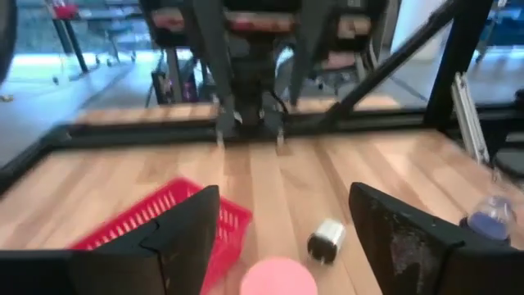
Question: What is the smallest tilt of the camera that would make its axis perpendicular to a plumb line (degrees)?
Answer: approximately 31 deg

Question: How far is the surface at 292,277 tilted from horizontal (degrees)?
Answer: approximately 4 deg

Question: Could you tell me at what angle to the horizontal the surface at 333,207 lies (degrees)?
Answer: approximately 0 deg

